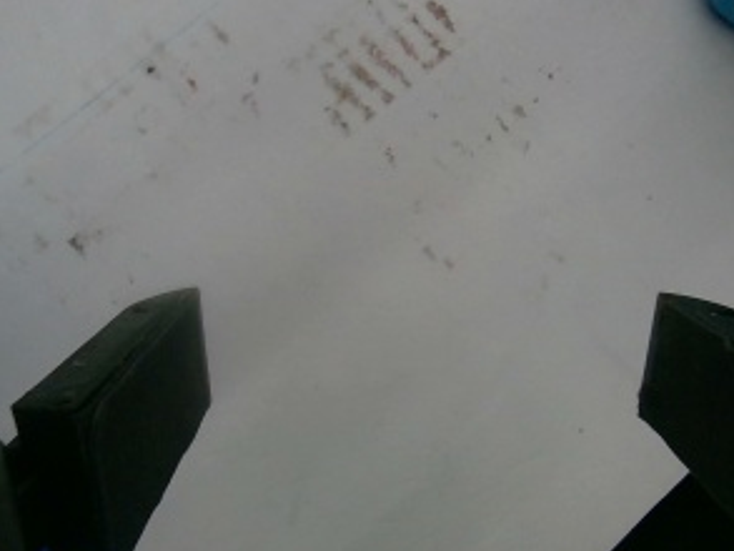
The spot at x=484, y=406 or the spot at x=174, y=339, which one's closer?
The spot at x=174, y=339

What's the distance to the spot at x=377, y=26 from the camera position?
23.5cm

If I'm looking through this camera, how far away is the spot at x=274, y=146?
22.8cm

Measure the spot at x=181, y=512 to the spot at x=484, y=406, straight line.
13.6cm

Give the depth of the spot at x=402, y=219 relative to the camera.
23.6cm

